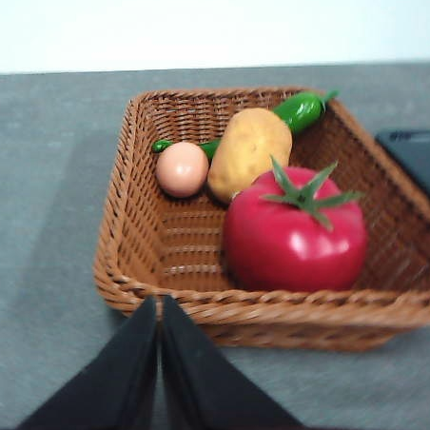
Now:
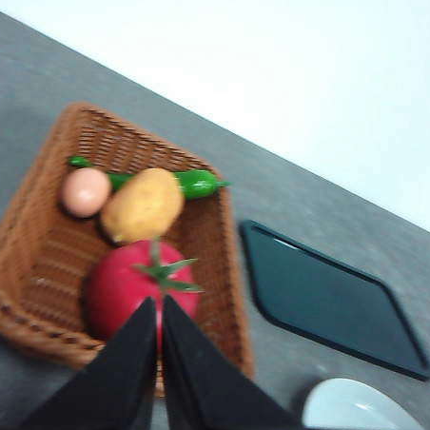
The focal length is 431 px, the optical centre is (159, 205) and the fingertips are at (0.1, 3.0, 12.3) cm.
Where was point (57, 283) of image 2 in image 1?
[193, 266]
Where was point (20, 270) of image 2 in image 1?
[147, 262]
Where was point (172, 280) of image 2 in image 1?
[318, 199]
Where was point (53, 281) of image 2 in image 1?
[188, 265]
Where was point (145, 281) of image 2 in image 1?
[284, 210]
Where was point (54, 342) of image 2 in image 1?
[208, 308]
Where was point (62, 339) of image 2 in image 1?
[215, 302]
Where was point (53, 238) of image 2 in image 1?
[170, 226]
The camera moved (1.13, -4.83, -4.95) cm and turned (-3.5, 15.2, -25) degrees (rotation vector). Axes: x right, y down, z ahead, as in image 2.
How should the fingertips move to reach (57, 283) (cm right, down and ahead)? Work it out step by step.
Match in image 1: (193, 266)
Lens distortion: small
Without the rotation = (193, 266) rotated by (3.5, -15.2, 25) degrees = (57, 225)
Disparity in y = 225 - 283 = -58 px
Pixels from centre = 225 - 205 = 20 px
Depth = (focal length · move down - pixels from centre · move ahead) / disparity = (431 · (-4.83) - 20 · (-4.95)) / (-58) = (-2081.73 - (-99)) / (-58) = -1982.73 / (-58) = 34.2 cm
Right of the camera = (x - centre x) · depth / focal length = (57 - 159) · 34.2 / 431 = -8.1 cm
Down from the camera = (y - centre y) · depth / focal length = (283 - 205) · 34.2 / 431 = 6.2 cm
From the fingertips = (right, down, depth) - fingertips = (-8.1, 6.2, 34.2) - (0.1, 3.0, 12.3) = (-8.2, 3.2, 21.9) cm
Between the fingers? no
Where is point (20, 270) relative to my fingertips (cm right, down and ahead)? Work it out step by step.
Match in image 1: (147, 262)
Lens distortion: small
Without the rotation = (147, 262) rotated by (3.5, -15.2, 25) degrees = (14, 202)
Disparity in y = 202 - 270 = -68 px
Pixels from centre = 202 - 205 = -3 px
Depth = (focal length · move down - pixels from centre · move ahead) / disparity = (431 · (-4.83) - (-3) · (-4.95)) / (-68) = (-2081.73 - 14.85) / (-68) = -2096.58 / (-68) = 30.8 cm
Right of the camera = (x - centre x) · depth / focal length = (20 - 159) · 30.8 / 431 = -9.9 cm
Down from the camera = (y - centre y) · depth / focal length = (270 - 205) · 30.8 / 431 = 4.6 cm
From the fingertips = (right, down, depth) - fingertips = (-9.9, 4.6, 30.8) - (0.1, 3.0, 12.3) = (-10.0, 1.6, 18.5) cm
Between the fingers? no
